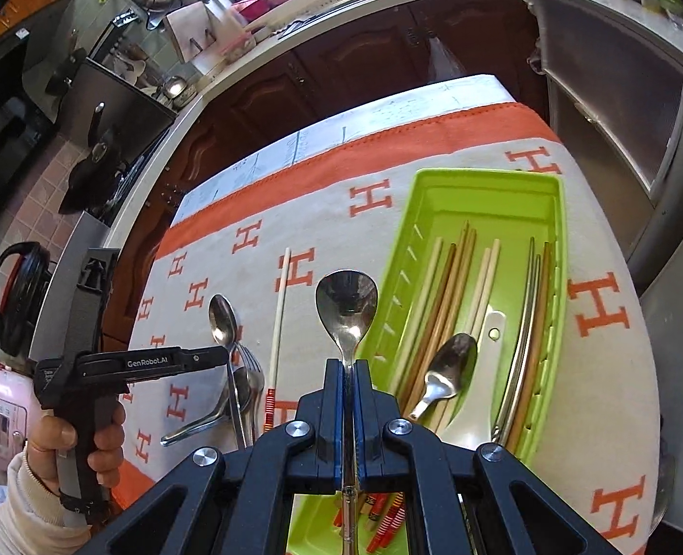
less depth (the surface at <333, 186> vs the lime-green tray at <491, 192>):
The lime-green tray at <491, 192>.
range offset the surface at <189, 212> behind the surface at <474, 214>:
31.7 cm.
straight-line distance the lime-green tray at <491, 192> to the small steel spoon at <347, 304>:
16.3 cm.
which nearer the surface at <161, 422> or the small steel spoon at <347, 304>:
The small steel spoon at <347, 304>.
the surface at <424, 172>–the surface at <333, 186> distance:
14.7 cm.
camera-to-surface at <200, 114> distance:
80.8 cm.
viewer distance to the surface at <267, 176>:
44.5 cm.
